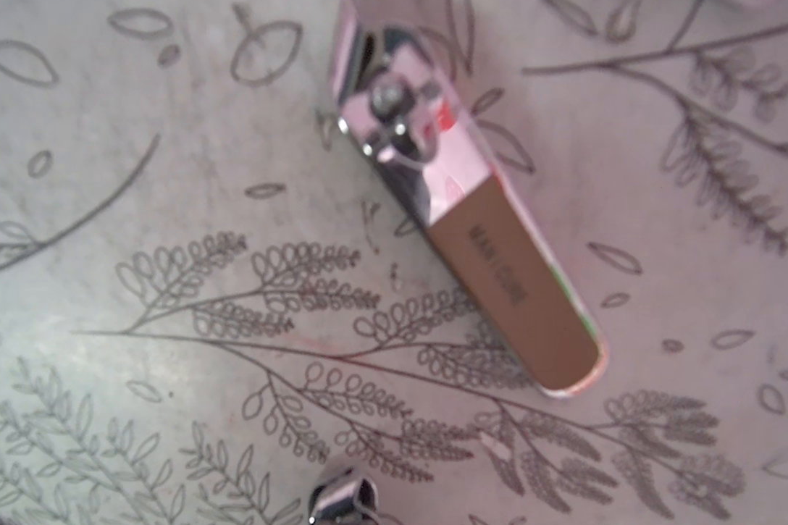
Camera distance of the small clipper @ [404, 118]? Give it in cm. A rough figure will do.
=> Maybe 5 cm.
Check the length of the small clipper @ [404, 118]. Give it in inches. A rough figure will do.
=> It's about 2 in long.
